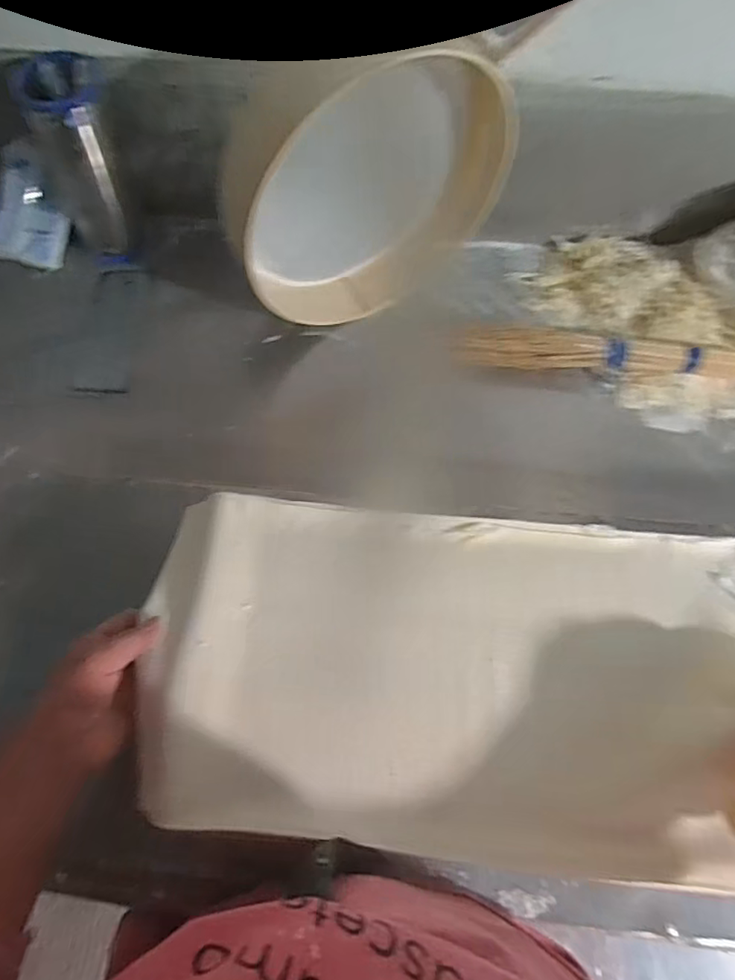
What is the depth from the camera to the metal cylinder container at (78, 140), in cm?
67.6
